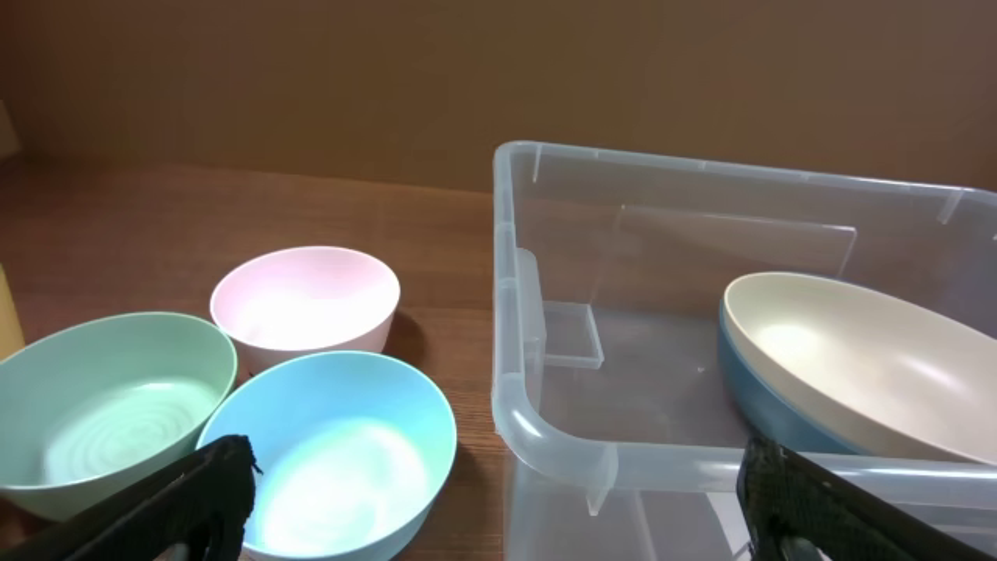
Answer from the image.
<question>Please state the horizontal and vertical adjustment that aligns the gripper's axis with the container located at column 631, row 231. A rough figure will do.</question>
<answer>right 0.10 m, down 0.07 m</answer>
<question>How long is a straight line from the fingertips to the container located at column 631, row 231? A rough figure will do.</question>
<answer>roughly 0.32 m</answer>
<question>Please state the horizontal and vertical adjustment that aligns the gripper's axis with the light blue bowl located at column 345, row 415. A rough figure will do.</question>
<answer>left 0.09 m, down 0.13 m</answer>
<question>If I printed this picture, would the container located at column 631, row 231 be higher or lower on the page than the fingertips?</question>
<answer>higher</answer>
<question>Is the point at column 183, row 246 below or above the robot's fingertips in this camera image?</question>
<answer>above</answer>
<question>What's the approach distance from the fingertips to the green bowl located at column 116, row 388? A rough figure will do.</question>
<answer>roughly 0.17 m</answer>
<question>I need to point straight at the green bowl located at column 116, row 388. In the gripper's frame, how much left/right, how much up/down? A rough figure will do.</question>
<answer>left 0.23 m, down 0.12 m</answer>
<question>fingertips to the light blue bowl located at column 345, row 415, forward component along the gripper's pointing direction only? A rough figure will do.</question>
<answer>roughly 0.16 m</answer>
